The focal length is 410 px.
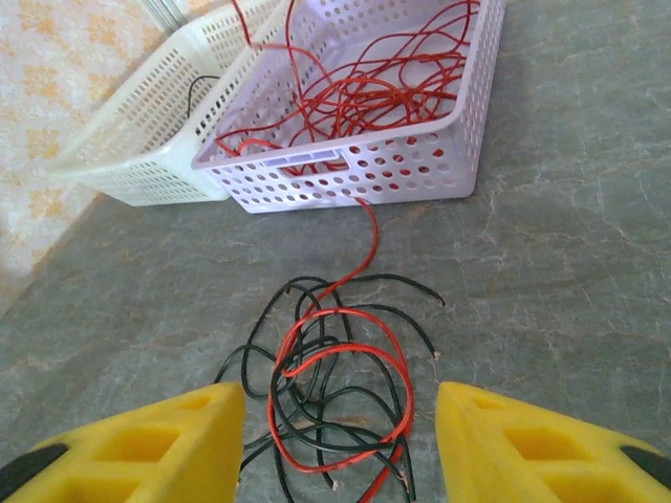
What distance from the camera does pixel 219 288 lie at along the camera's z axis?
0.39 metres

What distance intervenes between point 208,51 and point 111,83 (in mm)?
195

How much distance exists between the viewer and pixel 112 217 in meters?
0.59

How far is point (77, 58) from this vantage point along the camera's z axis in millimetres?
670

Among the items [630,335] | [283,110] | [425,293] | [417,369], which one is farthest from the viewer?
[283,110]

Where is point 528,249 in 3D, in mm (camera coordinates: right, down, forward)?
(126, 1, 272)

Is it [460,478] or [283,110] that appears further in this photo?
[283,110]

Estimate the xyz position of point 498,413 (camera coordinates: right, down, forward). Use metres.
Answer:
(0.029, 0.030, 0.074)

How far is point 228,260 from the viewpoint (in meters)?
0.41

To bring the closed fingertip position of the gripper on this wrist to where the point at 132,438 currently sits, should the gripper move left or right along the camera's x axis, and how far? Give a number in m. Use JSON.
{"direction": "left", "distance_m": 0.037}

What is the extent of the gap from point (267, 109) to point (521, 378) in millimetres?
382

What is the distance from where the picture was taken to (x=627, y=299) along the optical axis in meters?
0.23

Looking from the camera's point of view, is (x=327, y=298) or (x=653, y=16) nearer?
(x=327, y=298)

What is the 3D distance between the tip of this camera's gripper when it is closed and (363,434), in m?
0.17

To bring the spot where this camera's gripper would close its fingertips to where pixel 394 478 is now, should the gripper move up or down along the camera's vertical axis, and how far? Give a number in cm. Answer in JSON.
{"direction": "down", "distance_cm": 9.2}

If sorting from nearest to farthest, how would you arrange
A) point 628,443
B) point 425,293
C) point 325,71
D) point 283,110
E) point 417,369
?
point 628,443 → point 417,369 → point 425,293 → point 283,110 → point 325,71

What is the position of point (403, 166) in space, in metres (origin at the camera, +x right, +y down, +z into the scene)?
(0.047, -0.061, 0.304)

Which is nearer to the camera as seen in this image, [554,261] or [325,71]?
[554,261]

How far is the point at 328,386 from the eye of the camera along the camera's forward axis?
0.906ft

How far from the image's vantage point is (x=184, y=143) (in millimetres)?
384

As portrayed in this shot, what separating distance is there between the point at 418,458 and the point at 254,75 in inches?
15.84

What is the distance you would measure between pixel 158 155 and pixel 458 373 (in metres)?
0.32

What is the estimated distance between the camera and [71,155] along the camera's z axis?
52.2 centimetres

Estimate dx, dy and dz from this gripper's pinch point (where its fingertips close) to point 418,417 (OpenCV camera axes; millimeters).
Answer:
(46, 64, 145)

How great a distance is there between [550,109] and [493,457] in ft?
1.15

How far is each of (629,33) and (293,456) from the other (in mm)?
437

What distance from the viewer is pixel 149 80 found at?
0.61m
